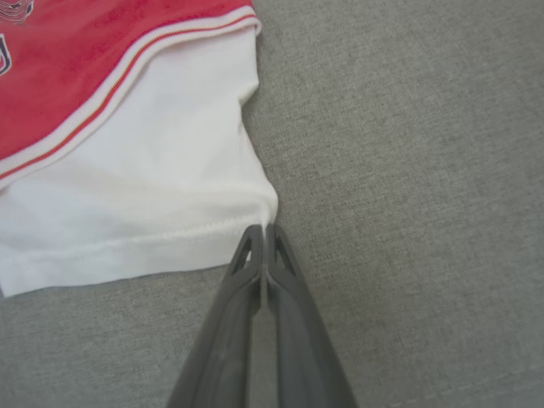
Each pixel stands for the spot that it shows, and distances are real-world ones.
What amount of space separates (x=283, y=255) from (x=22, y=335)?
0.122m

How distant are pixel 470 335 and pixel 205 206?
0.343 feet

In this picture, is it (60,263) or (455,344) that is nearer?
(455,344)

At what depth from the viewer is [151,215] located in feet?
0.363

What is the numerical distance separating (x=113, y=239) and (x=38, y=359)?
0.201 ft

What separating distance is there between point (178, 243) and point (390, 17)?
13.6 centimetres

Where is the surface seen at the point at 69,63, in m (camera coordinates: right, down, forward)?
(-0.103, -0.071, 0.136)

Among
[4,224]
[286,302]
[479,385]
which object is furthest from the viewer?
[4,224]

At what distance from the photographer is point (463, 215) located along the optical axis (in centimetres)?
9.8

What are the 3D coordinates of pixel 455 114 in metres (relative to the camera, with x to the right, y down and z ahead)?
(0.071, -0.035, 0.106)

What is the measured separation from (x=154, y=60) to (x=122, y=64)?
0.017m

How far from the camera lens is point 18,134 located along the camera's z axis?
0.427 feet

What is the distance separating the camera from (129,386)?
10.6 cm

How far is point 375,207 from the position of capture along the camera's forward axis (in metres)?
0.103

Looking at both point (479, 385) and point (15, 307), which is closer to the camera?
point (479, 385)

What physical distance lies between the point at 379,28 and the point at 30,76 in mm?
175

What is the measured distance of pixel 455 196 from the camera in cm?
9.9

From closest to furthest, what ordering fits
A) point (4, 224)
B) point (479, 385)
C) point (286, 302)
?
1. point (286, 302)
2. point (479, 385)
3. point (4, 224)

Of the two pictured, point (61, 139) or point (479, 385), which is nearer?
point (479, 385)

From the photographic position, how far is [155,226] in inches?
4.34

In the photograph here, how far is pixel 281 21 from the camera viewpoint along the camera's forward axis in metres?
0.134

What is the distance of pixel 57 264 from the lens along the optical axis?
0.117 meters

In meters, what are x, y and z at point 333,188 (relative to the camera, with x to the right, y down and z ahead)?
(0.023, -0.006, 0.107)
